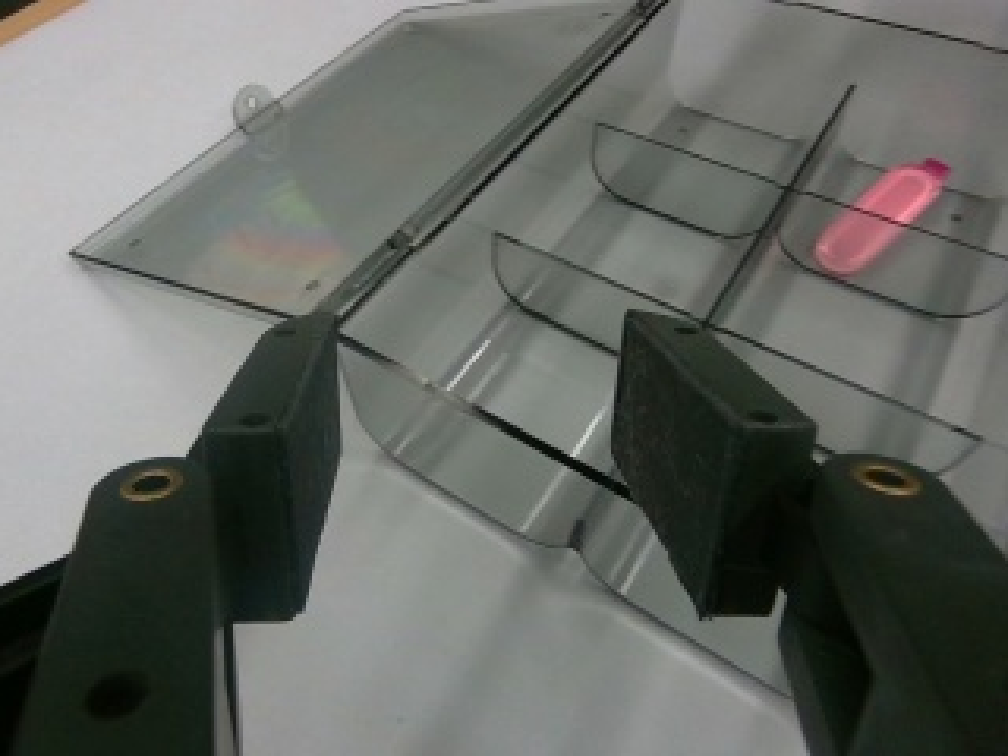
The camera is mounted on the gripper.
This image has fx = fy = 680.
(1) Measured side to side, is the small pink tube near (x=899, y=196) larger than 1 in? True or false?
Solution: false
